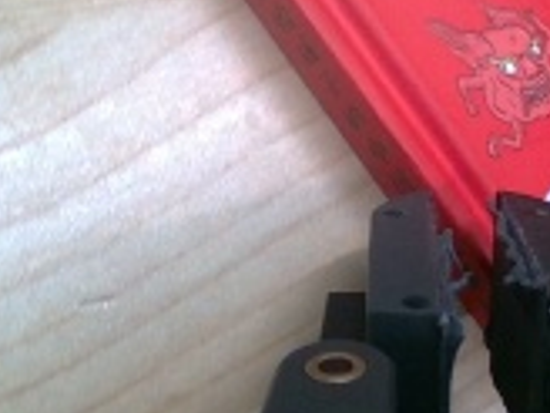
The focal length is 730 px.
lens-to-spot at <326, 246> distance (cm)	11
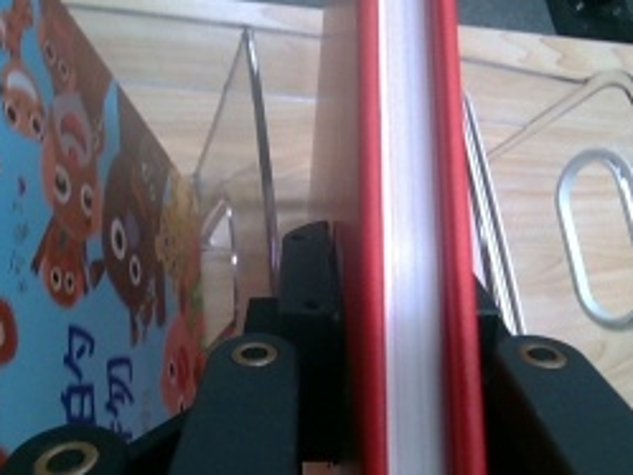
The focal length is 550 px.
lens-to-spot at <181, 351> distance (cm)	22
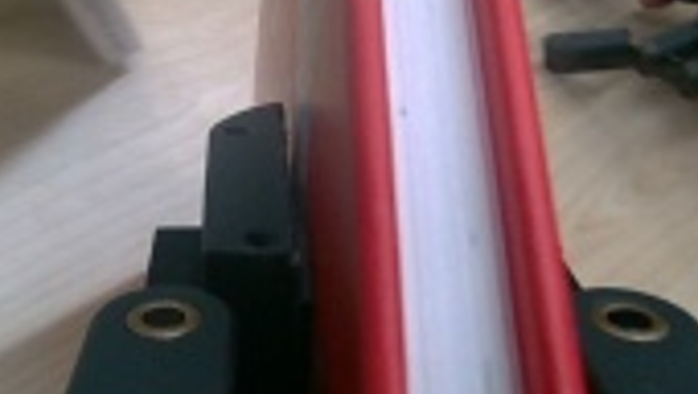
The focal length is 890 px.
lens-to-spot at <617, 387> distance (cm)	7
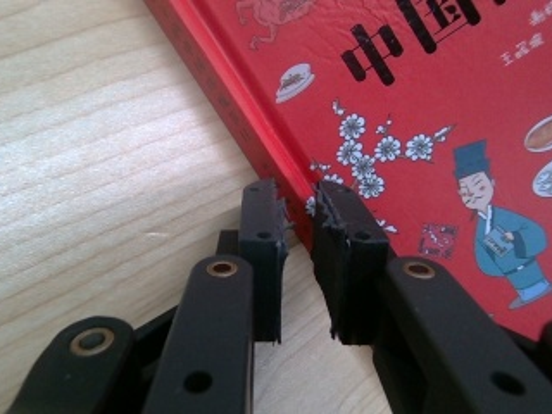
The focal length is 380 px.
lens-to-spot at <114, 114> distance (cm)	10
